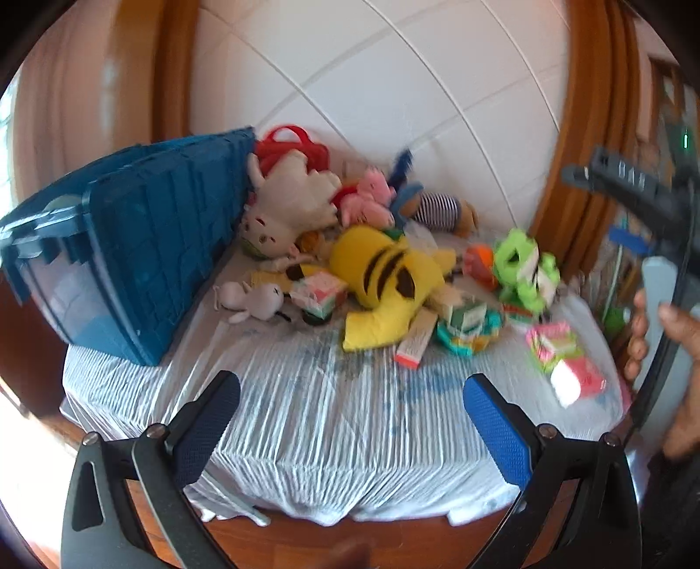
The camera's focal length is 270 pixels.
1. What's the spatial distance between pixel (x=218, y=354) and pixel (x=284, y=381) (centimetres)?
Approximately 11.9 cm.
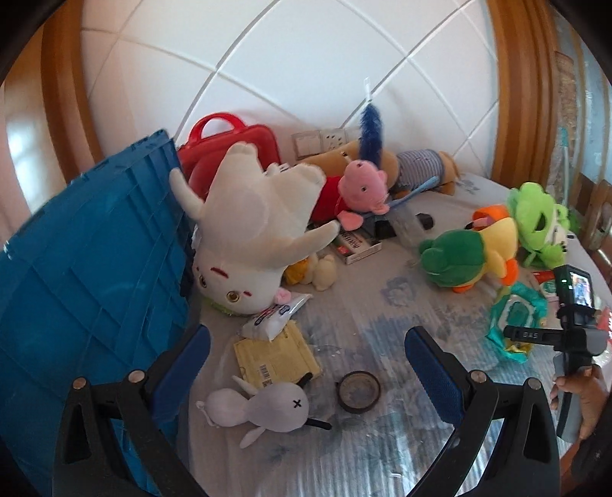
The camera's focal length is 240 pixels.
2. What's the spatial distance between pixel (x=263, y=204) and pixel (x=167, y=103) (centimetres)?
Approximately 56.3 cm.
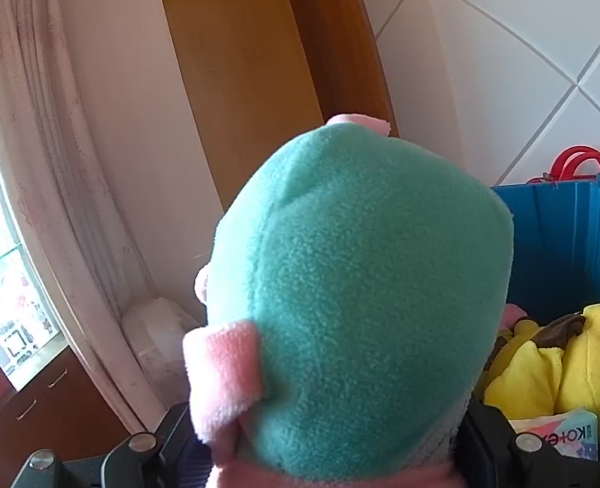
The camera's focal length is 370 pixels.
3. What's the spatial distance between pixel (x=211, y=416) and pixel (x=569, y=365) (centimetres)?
Approximately 28.4 cm.
